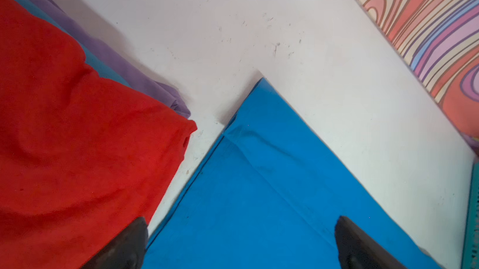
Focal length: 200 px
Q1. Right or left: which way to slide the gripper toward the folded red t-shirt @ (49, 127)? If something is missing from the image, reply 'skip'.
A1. Left.

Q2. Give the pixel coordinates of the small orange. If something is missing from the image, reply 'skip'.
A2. skip

